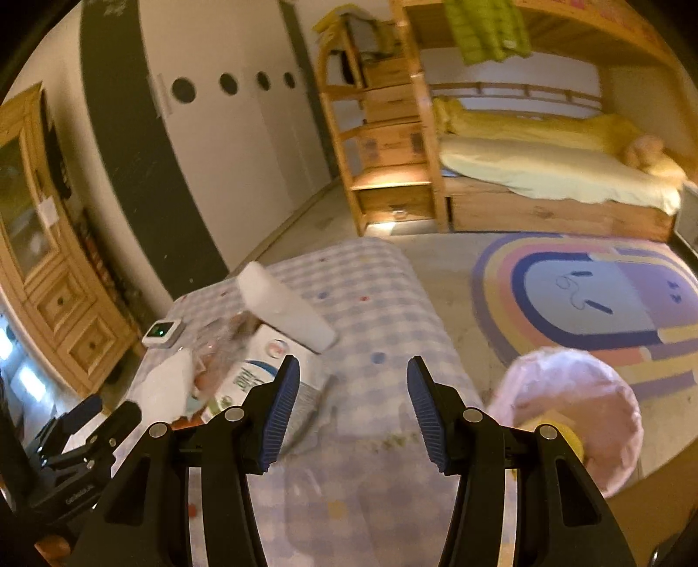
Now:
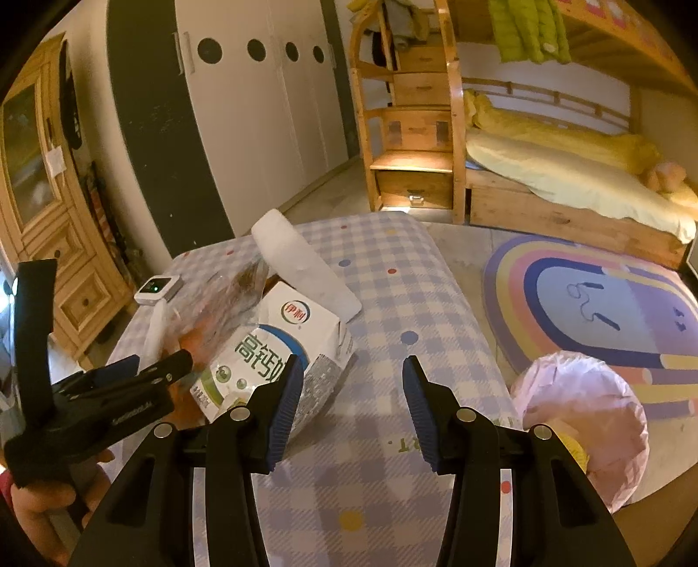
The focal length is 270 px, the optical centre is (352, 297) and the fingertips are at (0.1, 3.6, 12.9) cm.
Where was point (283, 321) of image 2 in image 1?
[268, 356]
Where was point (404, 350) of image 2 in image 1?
[375, 368]
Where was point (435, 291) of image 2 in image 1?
[404, 312]
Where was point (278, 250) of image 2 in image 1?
[257, 299]
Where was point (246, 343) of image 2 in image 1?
[241, 376]
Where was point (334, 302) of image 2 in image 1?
[310, 336]
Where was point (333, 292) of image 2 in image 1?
[309, 327]
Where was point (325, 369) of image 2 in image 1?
[304, 392]
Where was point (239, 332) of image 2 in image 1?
[235, 367]
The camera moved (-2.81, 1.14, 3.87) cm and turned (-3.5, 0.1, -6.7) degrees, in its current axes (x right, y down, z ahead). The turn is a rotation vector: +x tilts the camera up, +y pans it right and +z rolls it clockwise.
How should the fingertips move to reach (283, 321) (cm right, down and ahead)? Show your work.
Same point in image 1: (268, 356)
Lens distortion: too large to triangulate
Estimated depth: about 17.0 cm
Right of the camera: about -4.5 cm
Down from the camera: about 1.5 cm
From the fingertips = (right, down, depth) - fingertips = (-4.5, 1.5, 17.0) - (0.1, 3.6, 12.9) = (-4.6, -2.1, 4.1) cm
Between the fingers? no
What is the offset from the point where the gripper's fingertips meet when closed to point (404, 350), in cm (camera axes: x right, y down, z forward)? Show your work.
Same point in image 1: (375, 368)
Lens distortion: small
Corrected for the turn = (375, 368) rotated by (3.5, -0.1, 6.7) degrees = (367, 353)
Parallax in x = 367 - 404 = -37 px
Pixels from centre = 367 - 352 = 15 px
Depth = (focal length * move right - pixels from centre * move ahead) / parallax = (270 * (-2.81) - 15 * 3.87) / (-37) = (-758.7 - 58.05) / (-37) = -816.75 / (-37) = 22.1 cm
Right of the camera: about 4.4 cm
Down from the camera: about 4.4 cm
From the fingertips = (right, down, depth) - fingertips = (4.4, 4.4, 22.1) - (0.1, 3.6, 12.9) = (4.3, 0.8, 9.2) cm
Between the fingers? no
